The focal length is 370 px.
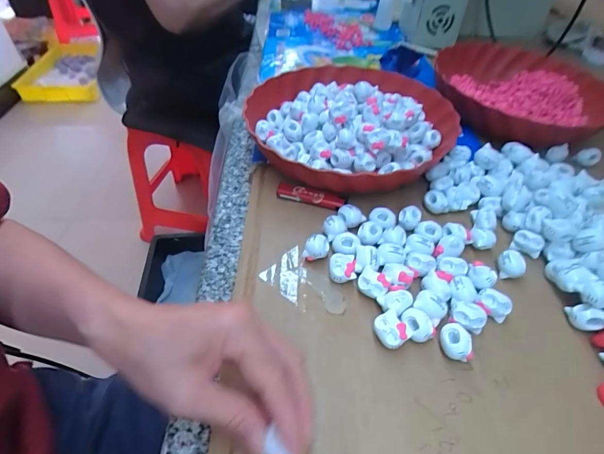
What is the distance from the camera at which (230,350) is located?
0.198 meters

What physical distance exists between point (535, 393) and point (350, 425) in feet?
0.459

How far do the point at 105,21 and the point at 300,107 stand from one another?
572mm

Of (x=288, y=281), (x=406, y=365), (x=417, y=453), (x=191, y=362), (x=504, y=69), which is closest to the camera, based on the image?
(x=191, y=362)

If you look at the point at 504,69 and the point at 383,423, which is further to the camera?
the point at 504,69

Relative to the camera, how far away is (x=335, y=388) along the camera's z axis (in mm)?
255

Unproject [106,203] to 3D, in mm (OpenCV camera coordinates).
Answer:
(-1014, -122, 1895)

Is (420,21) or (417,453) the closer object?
(417,453)

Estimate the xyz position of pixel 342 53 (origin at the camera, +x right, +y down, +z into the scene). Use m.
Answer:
(0.073, -0.312, 0.660)

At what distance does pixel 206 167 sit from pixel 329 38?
47.0 cm

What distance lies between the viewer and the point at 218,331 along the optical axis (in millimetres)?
201

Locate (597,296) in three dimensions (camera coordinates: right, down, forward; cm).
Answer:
(22.6, 5.3, 28.0)

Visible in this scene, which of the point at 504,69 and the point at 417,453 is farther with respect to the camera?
the point at 504,69

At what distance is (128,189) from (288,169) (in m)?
1.746

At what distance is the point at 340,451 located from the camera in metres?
0.231

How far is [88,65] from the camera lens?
193.7 centimetres

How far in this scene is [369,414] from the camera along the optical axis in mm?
246

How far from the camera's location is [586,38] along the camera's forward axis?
67.8 cm

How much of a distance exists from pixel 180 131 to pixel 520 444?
0.901 metres

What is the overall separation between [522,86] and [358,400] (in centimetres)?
54.2

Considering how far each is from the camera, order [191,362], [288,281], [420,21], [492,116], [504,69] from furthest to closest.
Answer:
[420,21] > [504,69] > [492,116] > [288,281] > [191,362]

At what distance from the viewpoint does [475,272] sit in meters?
0.309

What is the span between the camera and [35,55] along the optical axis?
1.980 metres
